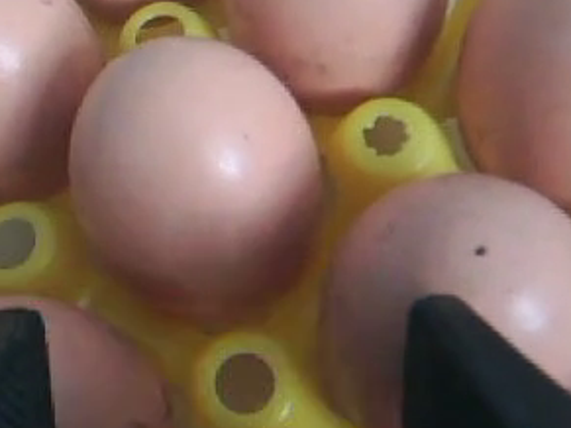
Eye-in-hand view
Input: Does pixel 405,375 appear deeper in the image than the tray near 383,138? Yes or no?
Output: no
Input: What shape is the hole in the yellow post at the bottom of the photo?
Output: round
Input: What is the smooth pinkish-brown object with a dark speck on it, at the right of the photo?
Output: an egg
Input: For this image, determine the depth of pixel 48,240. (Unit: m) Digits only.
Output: 0.162
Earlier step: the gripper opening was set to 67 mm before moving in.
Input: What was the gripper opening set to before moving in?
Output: 67 mm
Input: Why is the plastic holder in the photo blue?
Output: The plastic holder isn't blue; it's yellow.
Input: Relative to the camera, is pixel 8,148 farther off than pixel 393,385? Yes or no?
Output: yes
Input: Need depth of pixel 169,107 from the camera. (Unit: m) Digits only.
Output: 0.142
